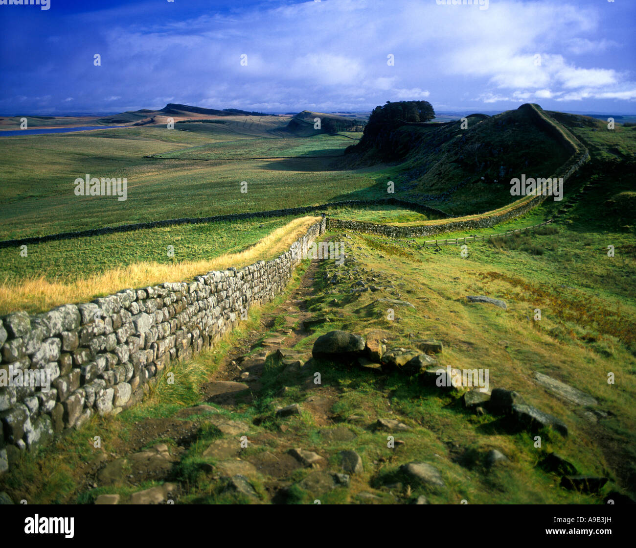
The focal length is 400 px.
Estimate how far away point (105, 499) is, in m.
5.094
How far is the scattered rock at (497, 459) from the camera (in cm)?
607.8
